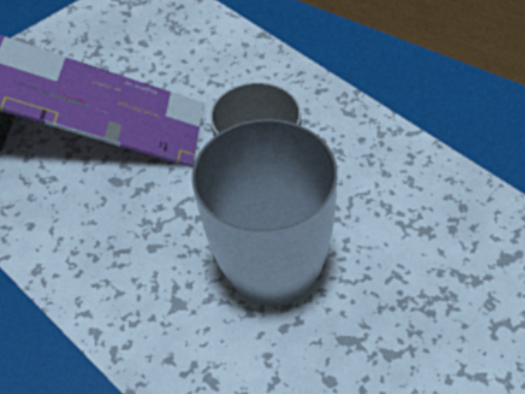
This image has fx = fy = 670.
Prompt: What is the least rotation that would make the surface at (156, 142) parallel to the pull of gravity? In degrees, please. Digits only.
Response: 66

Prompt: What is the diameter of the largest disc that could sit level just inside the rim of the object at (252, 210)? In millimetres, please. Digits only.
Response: 84

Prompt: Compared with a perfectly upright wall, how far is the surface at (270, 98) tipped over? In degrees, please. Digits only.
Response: 0

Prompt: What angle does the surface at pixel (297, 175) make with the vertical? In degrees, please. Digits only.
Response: 4

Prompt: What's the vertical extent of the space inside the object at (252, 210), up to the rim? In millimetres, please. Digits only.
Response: 103

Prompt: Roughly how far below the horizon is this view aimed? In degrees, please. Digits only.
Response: 52

